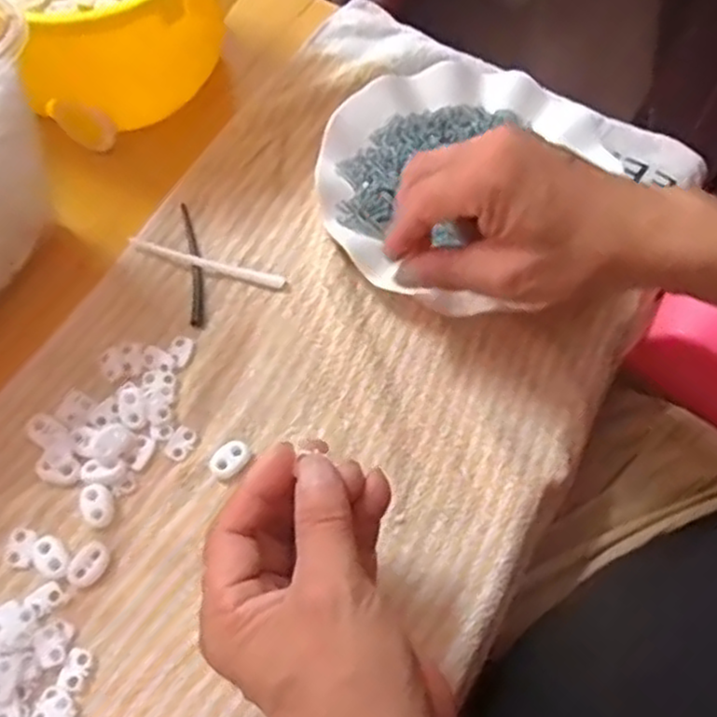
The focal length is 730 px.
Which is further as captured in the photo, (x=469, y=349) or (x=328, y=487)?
(x=469, y=349)

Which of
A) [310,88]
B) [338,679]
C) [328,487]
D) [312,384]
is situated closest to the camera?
[338,679]

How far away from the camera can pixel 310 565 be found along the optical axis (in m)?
0.269

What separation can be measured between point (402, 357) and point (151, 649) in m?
0.198

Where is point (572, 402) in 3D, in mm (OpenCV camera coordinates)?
(119, 25, 406)

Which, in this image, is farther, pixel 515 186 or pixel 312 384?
pixel 312 384

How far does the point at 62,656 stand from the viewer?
339 millimetres

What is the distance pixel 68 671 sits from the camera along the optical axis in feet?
1.106

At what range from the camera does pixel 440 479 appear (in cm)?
38.5

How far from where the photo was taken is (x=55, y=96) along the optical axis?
44.1 cm

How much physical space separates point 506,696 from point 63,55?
0.423 metres

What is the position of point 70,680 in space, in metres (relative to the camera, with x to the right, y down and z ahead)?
(-0.132, 0.148, 0.335)

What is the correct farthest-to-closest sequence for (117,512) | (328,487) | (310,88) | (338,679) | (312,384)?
(310,88) → (312,384) → (117,512) → (328,487) → (338,679)

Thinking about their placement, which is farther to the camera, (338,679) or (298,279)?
(298,279)

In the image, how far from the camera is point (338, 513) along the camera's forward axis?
0.936ft

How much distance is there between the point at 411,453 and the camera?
15.40 inches

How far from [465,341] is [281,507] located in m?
0.171

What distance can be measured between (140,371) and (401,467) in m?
0.151

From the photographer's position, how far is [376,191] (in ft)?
1.462

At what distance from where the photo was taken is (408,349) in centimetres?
41.9

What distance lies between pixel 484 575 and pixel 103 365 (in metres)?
0.232

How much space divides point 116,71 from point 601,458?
0.361 metres

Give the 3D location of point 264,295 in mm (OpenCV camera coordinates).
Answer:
(-55, -36, 432)
